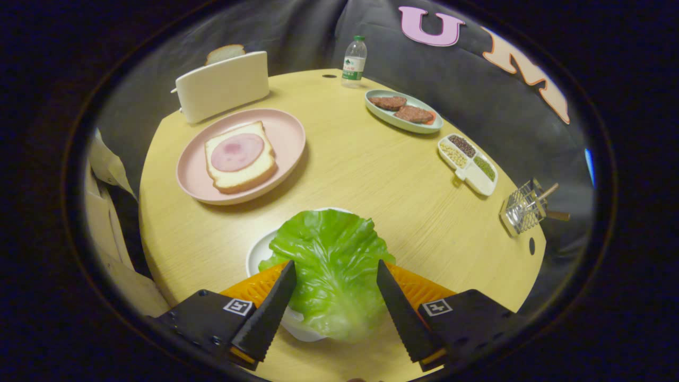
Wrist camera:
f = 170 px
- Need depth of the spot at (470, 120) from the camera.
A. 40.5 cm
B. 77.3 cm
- A.
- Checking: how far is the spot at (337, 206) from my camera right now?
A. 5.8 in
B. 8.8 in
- B.
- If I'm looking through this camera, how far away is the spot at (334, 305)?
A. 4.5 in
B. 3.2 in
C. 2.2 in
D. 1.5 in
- A.
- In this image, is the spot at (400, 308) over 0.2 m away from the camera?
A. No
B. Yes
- A.
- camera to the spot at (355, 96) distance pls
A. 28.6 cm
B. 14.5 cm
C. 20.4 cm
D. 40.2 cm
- D.
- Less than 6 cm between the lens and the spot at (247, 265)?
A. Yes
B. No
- B.
